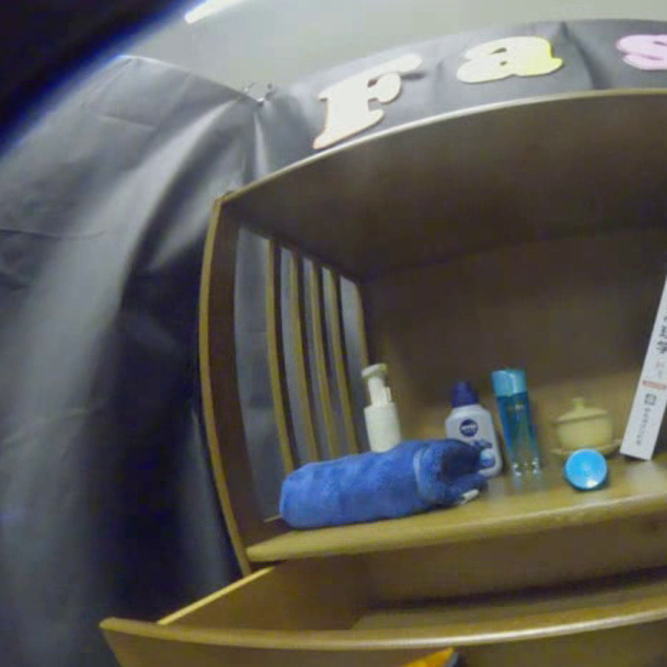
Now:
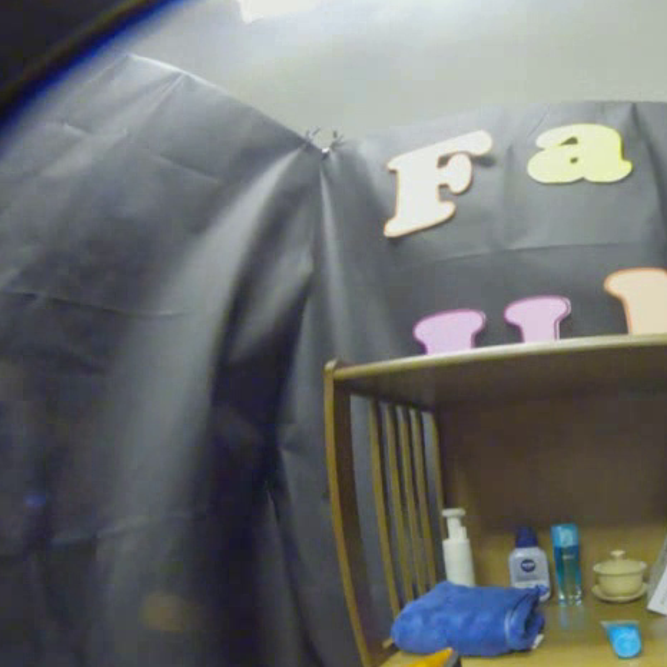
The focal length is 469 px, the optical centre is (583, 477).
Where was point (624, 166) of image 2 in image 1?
[555, 62]
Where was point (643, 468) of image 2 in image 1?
[599, 312]
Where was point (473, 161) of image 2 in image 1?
[402, 77]
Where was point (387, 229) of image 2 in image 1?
[315, 143]
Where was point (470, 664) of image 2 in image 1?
[371, 526]
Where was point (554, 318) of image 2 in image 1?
hidden
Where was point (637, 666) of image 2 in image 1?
[602, 497]
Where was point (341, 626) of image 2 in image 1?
hidden
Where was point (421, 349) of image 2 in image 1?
hidden
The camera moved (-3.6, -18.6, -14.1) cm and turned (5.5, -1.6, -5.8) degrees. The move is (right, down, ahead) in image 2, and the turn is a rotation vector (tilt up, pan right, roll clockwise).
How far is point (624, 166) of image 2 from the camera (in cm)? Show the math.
Match in image 1: (555, 62)
Lens distortion: too large to triangulate
Estimated depth ≈ 90.6 cm
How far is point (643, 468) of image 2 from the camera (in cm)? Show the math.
Match in image 1: (599, 312)
Lens distortion: too large to triangulate
Estimated depth ≈ 78.8 cm
